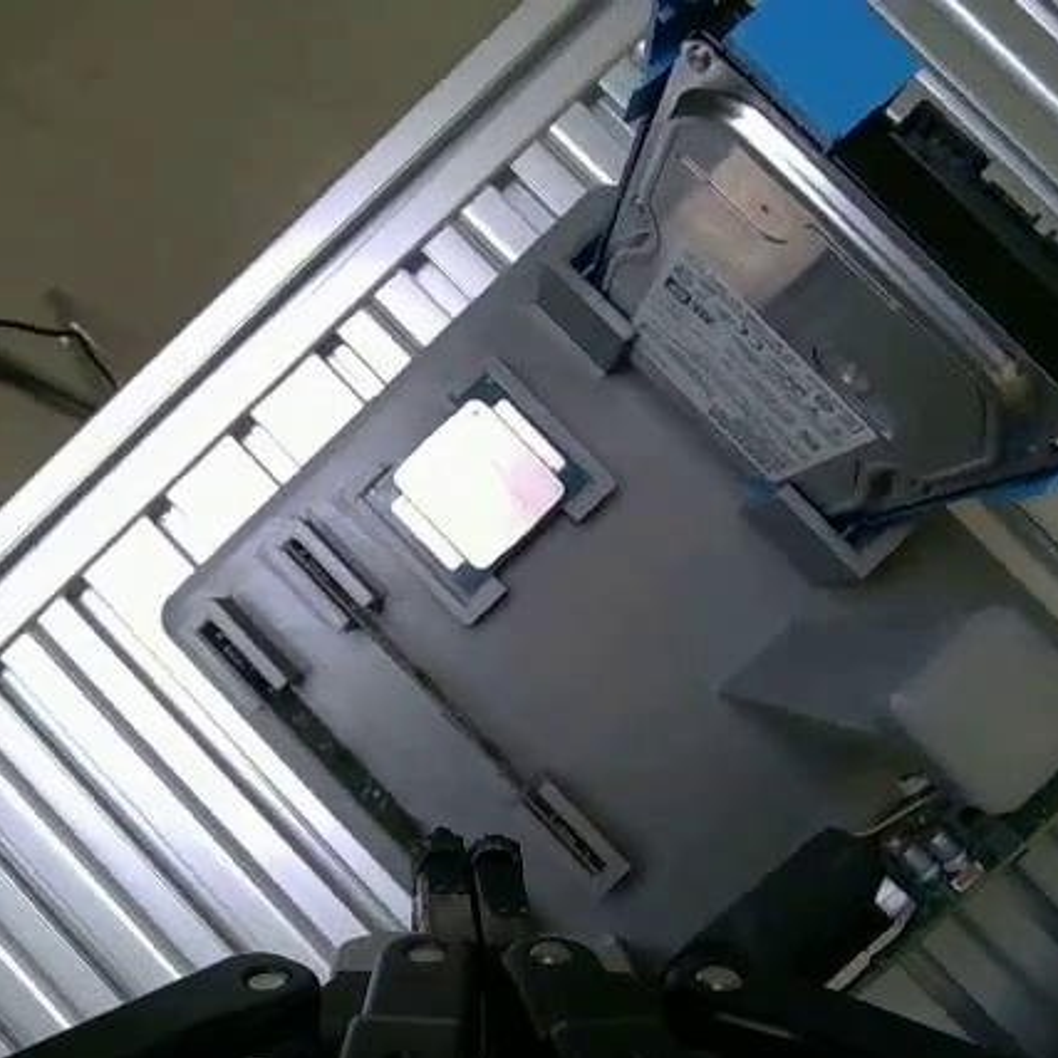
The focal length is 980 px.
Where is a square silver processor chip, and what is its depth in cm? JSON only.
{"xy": [481, 481], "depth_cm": 30.0}
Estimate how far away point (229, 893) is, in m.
0.322
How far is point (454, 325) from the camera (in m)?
0.318
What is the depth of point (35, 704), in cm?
33.3
